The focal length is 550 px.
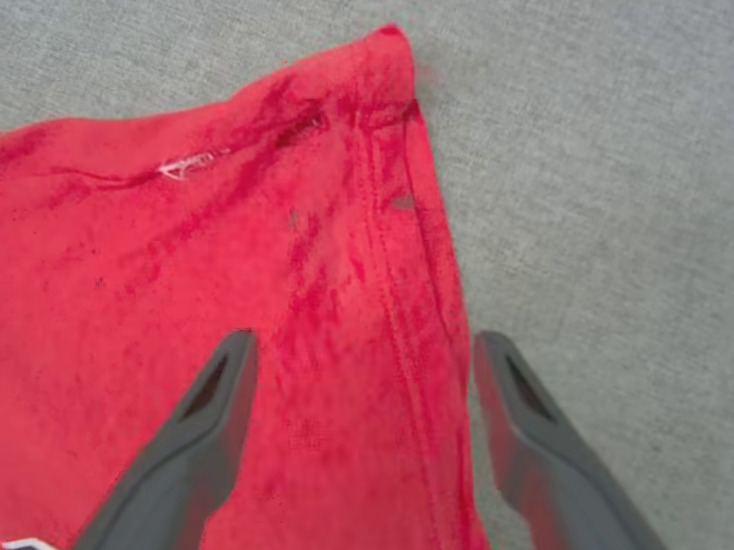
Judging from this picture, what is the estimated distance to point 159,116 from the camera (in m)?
0.191

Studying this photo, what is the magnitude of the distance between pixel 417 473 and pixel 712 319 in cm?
11.2

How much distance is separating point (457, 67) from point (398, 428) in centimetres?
12.6

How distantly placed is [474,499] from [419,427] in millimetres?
30

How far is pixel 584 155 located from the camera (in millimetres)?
190

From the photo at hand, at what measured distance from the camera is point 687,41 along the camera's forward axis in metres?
0.196

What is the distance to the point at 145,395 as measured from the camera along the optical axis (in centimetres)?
17.9

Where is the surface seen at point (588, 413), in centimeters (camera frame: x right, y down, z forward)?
(7.4, 4.6, 17.9)

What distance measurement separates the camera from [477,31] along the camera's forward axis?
19.7cm

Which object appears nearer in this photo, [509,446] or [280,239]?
[509,446]

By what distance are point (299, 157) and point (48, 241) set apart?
0.094 meters

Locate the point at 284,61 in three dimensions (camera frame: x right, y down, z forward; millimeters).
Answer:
(-29, -75, 197)

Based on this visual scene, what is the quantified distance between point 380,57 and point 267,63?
4.4 cm

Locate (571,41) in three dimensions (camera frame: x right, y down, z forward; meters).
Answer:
(0.071, -0.082, 0.196)

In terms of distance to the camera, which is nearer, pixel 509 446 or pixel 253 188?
pixel 509 446

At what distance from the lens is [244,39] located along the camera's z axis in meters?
0.199

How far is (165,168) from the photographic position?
18.3 cm

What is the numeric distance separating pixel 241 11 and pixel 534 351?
6.24 inches

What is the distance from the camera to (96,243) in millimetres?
187

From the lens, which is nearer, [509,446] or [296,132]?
[509,446]

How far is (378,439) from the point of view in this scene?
0.176 meters
